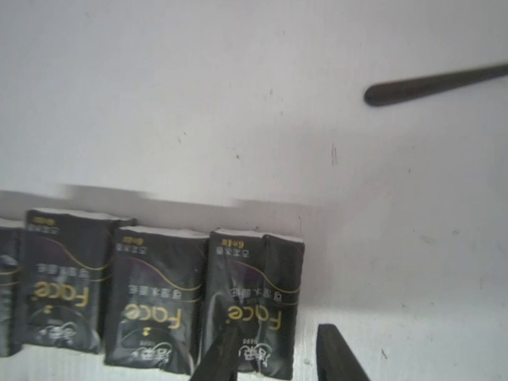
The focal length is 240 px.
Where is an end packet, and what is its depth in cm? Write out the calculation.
Position in the image: (258, 300)
Opposite edges: (205, 299), (297, 308)
Size in the image = √((297 - 205)² + (308 - 299)²) = 92 px
Real size ≈ 4.1 cm
Distance = focal length × real size / size in the image = 240 × 4.1 / 92 = 10.7 cm
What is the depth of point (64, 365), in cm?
13.7
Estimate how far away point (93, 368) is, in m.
0.136
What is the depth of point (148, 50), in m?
0.130
